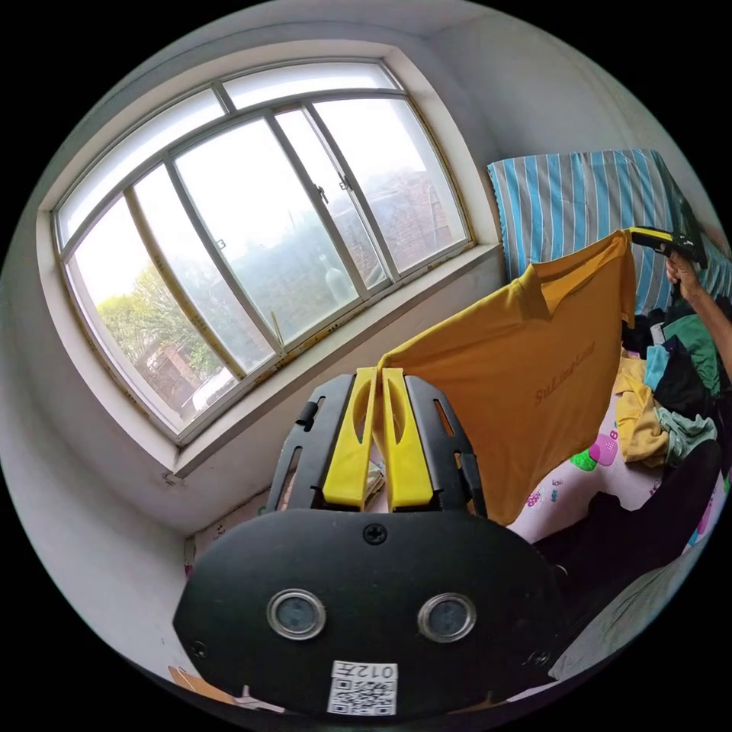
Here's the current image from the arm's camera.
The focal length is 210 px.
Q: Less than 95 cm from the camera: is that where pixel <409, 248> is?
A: no
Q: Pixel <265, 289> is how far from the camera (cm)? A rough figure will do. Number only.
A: 113
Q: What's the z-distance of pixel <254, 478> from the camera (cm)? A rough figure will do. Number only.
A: 104
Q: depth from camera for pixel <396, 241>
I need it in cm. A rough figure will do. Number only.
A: 139
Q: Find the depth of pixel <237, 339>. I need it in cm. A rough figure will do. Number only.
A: 113
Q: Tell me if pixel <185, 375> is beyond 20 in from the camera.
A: yes
